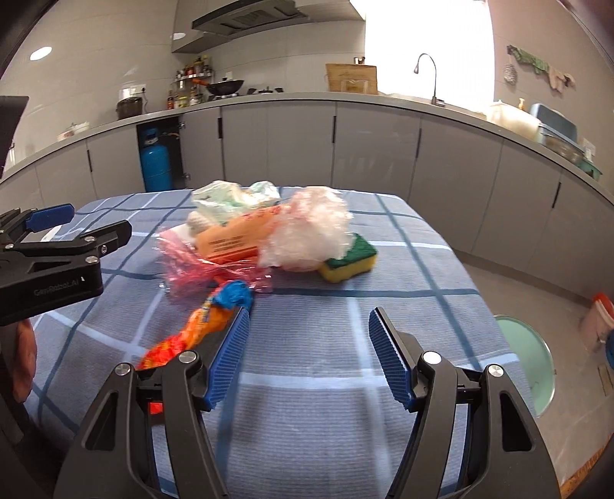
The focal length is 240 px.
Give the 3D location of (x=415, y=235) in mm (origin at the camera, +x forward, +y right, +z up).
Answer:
(357, 175, 28)

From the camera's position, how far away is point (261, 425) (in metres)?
0.128

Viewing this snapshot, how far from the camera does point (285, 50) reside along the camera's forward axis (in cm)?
139.4

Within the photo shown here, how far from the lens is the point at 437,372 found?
63mm

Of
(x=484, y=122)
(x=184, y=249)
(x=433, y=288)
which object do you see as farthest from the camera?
(x=484, y=122)

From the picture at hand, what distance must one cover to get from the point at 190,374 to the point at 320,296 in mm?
186

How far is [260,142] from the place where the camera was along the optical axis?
1.327 meters

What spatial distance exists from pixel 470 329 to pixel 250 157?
4.906 feet

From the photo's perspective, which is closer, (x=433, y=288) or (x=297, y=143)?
(x=433, y=288)

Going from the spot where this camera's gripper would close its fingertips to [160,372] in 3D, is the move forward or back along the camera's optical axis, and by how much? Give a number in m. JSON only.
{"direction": "back", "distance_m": 0.061}

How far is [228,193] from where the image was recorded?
0.925 ft

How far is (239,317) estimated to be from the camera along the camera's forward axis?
10.6 cm

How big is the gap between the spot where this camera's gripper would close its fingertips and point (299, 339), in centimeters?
7.7

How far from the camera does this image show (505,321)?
1.051ft

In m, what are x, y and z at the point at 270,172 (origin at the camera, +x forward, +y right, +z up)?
(1.404, -0.228, 0.492)

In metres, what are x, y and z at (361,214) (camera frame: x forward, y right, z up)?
(0.413, 0.096, 0.068)

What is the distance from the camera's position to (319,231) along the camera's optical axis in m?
0.204

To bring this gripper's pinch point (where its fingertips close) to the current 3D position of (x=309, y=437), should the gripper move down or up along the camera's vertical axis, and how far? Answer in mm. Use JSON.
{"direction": "down", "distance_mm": 86}

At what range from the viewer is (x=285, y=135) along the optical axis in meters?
1.236

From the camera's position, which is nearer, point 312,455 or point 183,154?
point 312,455

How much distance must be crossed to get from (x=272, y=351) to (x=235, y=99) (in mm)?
1535

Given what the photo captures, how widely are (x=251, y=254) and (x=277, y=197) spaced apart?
138 mm

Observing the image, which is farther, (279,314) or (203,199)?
(203,199)

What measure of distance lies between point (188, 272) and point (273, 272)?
0.333 feet

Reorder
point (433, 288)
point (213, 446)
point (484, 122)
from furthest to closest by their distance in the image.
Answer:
point (484, 122)
point (433, 288)
point (213, 446)

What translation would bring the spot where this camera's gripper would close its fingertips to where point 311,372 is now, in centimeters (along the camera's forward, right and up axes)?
(3.9, 0.2, -5.7)

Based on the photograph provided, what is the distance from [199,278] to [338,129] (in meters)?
1.130
